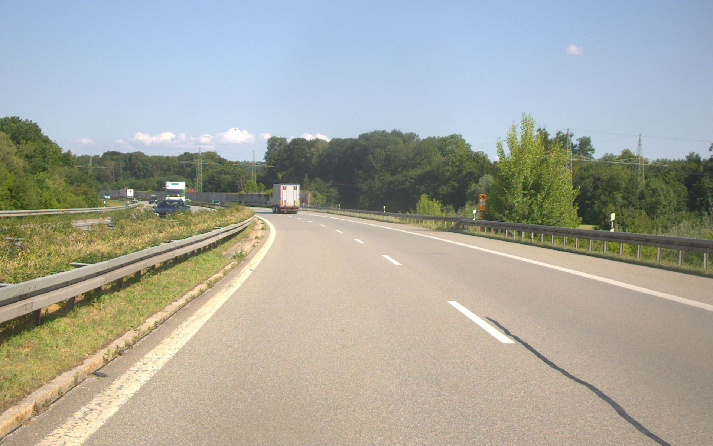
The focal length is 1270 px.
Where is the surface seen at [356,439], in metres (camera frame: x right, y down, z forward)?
(0.01, 1.42, 8.21)

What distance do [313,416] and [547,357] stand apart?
13.4ft

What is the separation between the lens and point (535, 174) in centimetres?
6757

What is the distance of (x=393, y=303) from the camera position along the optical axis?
63.2 ft

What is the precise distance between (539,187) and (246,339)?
2147 inches

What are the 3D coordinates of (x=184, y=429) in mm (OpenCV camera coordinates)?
(-1137, 1402, 8506)

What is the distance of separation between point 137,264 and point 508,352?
22.2 feet

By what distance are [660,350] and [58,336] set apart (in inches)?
240

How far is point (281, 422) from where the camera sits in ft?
29.1

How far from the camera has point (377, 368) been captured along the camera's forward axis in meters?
11.8

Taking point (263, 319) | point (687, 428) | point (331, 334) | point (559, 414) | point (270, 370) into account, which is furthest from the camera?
point (263, 319)

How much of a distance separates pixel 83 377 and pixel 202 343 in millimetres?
3225

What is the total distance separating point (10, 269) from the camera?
12.5 m

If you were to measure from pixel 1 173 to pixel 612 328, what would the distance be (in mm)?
63761

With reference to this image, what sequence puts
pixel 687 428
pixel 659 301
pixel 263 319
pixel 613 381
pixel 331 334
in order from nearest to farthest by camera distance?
pixel 687 428
pixel 613 381
pixel 331 334
pixel 263 319
pixel 659 301

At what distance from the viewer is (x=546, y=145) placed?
222 ft

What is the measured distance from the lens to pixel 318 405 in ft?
31.6

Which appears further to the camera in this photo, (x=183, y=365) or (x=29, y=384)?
(x=183, y=365)

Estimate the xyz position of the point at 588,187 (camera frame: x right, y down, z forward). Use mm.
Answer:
(12692, -1675, 68795)

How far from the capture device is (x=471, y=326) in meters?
15.9

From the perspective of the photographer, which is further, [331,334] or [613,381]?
[331,334]

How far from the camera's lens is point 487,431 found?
8546 millimetres
